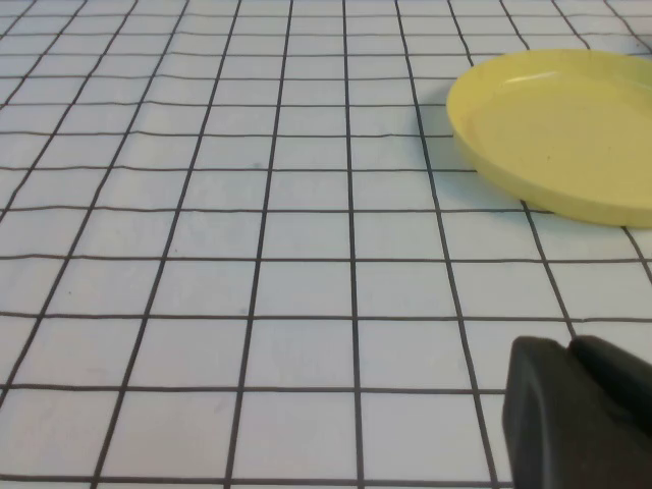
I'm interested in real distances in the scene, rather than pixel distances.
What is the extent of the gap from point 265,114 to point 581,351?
13.67 inches

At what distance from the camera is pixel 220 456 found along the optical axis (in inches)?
9.14

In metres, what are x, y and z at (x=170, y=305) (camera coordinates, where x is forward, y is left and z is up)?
(0.290, 0.071, -0.025)

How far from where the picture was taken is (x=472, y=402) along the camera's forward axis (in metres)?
0.248

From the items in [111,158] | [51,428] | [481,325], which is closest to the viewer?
[51,428]

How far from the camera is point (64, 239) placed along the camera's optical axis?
32.7 centimetres

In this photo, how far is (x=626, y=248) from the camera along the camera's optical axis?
0.317m

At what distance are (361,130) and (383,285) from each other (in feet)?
0.471

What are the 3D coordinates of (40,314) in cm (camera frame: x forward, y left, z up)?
(28.7, 13.0, -2.8)

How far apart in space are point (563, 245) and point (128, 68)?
0.343 meters

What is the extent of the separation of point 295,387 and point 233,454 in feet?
0.123

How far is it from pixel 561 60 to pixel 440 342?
0.272 meters

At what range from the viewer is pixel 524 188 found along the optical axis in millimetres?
332

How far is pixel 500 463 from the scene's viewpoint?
9.02 inches

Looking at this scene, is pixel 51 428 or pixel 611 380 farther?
pixel 51 428

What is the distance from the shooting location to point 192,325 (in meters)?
0.281

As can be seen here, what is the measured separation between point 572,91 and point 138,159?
0.296 meters

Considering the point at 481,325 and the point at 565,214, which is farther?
the point at 565,214

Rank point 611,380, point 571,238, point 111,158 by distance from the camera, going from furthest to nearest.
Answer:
point 111,158 > point 571,238 > point 611,380

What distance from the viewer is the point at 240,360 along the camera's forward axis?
0.266m

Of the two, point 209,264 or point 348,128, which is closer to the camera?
point 209,264

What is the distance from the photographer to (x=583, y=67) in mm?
440

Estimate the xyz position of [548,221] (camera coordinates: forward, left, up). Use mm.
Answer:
(333, -122, 17)
